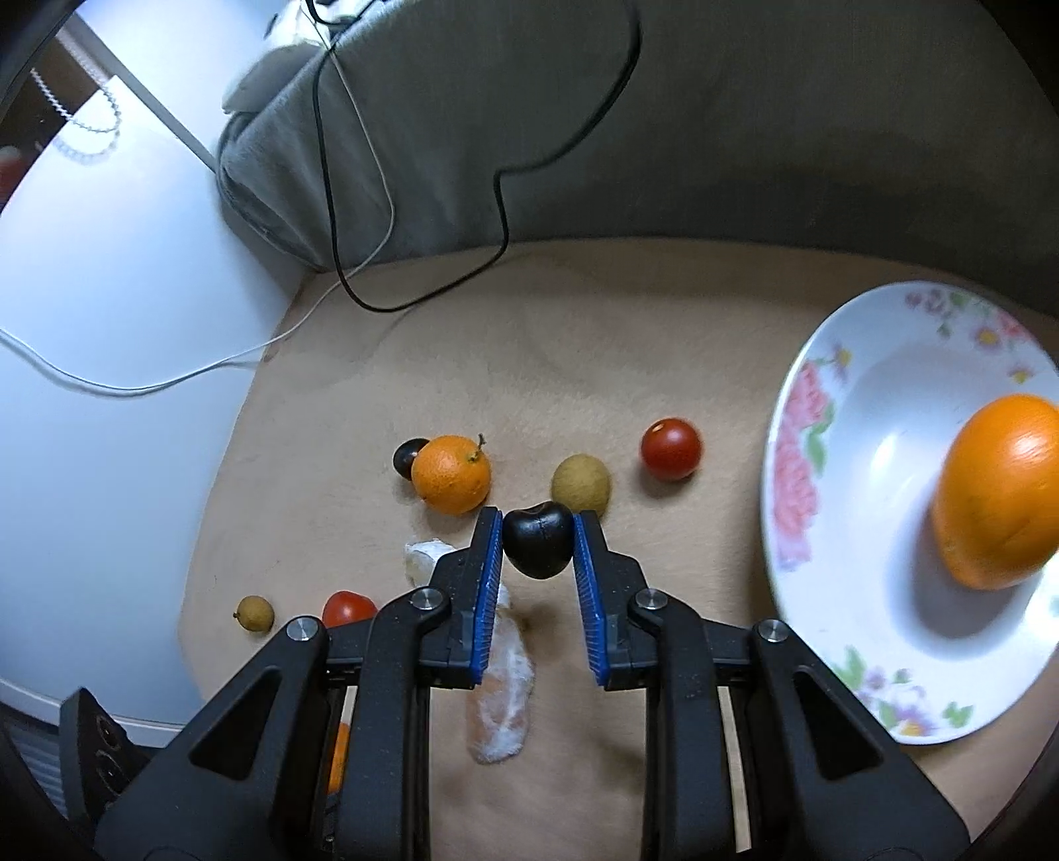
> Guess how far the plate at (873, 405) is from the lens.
Approx. 12.0 centimeters
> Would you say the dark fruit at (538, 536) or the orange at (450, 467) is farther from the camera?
The orange
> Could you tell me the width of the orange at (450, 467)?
Approx. 3.5 centimeters
